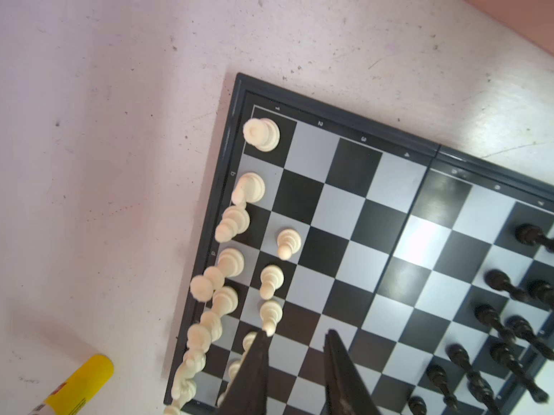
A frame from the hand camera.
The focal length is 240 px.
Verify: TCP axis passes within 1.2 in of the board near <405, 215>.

No.

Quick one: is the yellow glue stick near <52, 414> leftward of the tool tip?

Yes.

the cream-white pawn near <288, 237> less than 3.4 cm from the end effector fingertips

No.

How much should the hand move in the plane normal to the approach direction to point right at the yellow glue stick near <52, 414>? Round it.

18 cm left; 12 cm down.

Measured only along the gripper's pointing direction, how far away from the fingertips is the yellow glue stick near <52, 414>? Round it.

About 4 cm.

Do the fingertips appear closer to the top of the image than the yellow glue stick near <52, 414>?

Yes.

